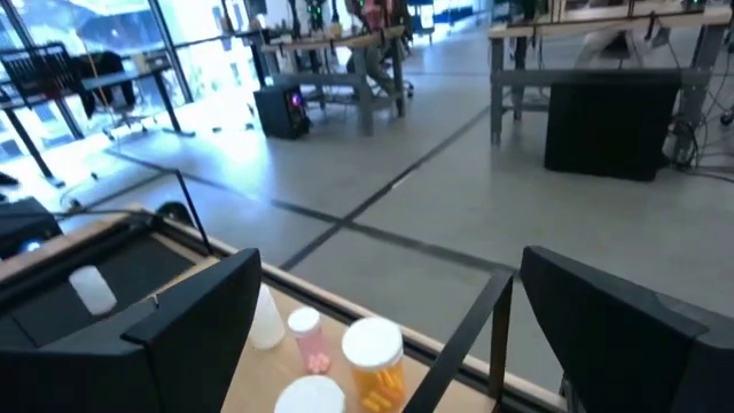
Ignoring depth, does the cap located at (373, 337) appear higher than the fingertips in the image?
no

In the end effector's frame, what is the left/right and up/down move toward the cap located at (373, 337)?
left: 0.004 m / down: 0.145 m

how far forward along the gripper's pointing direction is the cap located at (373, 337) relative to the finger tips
0.144 m

